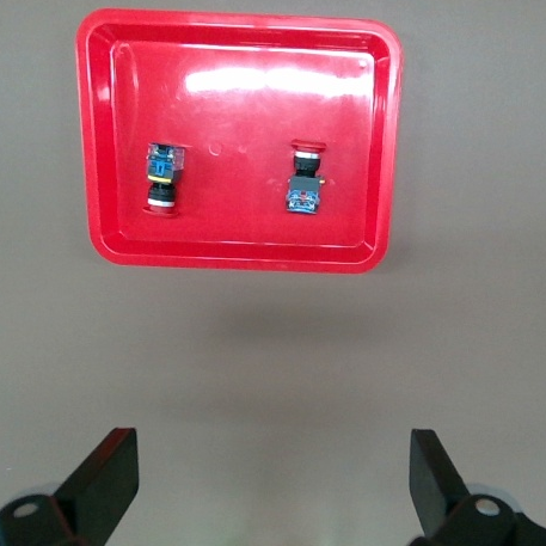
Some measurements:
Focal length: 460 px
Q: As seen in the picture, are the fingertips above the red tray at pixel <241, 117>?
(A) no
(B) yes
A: (A) no
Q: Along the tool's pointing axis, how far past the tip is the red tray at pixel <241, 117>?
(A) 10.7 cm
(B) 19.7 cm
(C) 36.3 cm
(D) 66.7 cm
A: (C) 36.3 cm
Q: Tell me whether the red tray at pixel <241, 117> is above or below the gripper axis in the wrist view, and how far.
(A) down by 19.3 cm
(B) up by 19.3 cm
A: (B) up by 19.3 cm
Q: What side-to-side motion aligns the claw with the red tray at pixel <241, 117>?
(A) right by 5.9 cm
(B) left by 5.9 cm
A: (B) left by 5.9 cm
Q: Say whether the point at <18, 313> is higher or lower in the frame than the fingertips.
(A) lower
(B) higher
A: (B) higher
